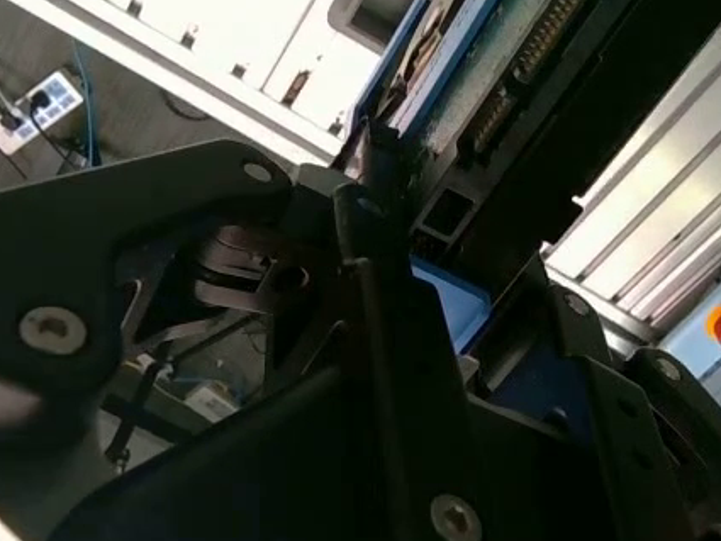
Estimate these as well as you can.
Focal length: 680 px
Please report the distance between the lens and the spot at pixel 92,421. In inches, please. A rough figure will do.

Roughly 3 inches.

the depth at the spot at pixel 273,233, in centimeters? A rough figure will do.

The camera is 11 centimeters from the spot at pixel 273,233.

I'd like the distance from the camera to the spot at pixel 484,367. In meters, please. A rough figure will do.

Depth: 0.13 meters.

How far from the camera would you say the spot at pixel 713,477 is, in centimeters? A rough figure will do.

Somewhere near 10 centimeters.

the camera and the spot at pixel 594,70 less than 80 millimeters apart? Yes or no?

no

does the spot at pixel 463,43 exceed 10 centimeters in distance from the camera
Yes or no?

yes

